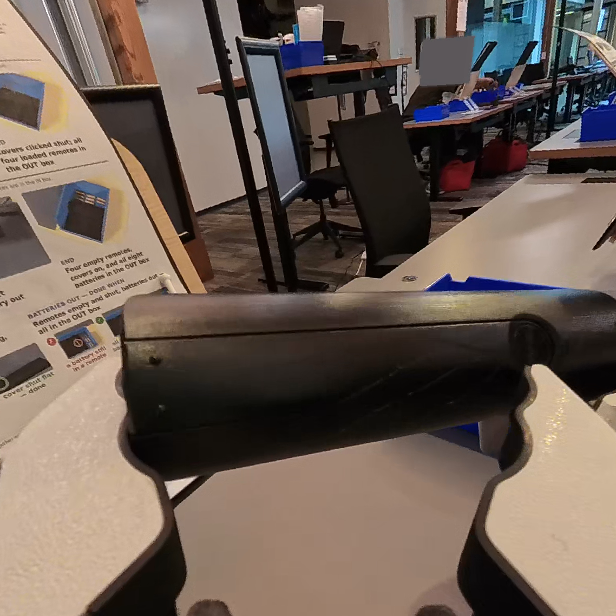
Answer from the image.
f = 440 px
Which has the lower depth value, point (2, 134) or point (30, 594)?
point (30, 594)

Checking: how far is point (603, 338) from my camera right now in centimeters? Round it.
14 cm

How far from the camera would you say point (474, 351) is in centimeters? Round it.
12 cm

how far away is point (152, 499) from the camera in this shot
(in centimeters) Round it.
7 cm

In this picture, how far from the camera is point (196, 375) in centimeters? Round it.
10 cm

